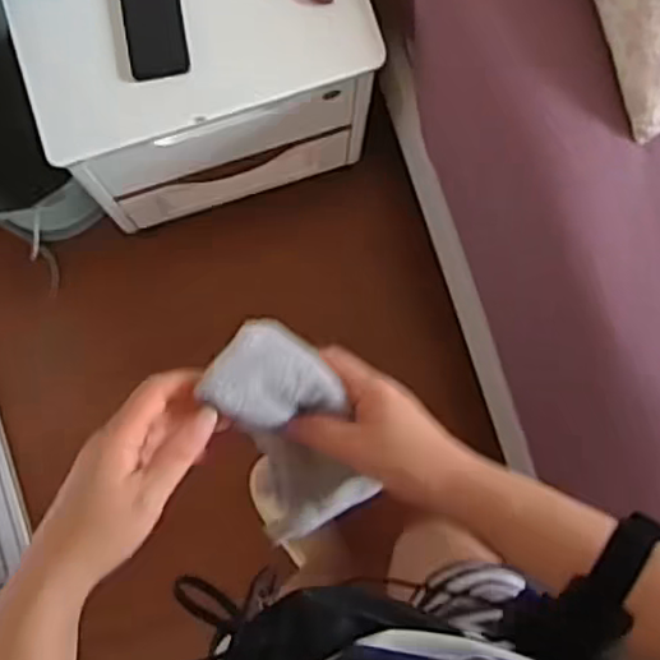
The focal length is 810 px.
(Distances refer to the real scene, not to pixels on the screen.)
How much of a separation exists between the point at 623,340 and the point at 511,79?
333 mm

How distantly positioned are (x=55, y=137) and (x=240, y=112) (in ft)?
0.776

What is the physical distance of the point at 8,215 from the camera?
1.434 meters

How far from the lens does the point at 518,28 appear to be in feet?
3.194

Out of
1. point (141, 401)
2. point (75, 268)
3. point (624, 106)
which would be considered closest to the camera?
point (141, 401)

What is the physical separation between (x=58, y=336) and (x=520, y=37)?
101.3 centimetres

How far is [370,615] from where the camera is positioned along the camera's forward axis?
0.588 metres

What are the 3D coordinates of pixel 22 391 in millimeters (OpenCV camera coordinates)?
(-599, 120, 1544)

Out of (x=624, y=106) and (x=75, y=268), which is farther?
(x=75, y=268)

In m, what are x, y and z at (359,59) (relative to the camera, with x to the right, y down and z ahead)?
(0.035, -0.337, 1.049)

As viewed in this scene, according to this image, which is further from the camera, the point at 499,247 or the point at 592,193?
the point at 499,247

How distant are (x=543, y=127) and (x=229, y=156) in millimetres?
492

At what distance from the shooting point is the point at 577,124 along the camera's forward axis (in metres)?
0.959

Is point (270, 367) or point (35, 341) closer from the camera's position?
point (270, 367)

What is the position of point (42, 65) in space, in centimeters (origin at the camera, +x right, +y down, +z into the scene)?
(-36.1, -32.9, 102.4)

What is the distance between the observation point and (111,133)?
3.428 feet

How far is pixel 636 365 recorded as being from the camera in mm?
965

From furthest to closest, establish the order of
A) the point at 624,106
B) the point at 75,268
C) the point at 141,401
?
the point at 75,268 → the point at 624,106 → the point at 141,401

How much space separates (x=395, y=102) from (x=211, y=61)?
37.3cm

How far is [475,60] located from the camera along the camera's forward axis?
3.323ft

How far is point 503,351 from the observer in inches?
45.91

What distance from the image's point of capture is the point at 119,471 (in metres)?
0.418

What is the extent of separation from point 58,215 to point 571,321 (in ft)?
3.059
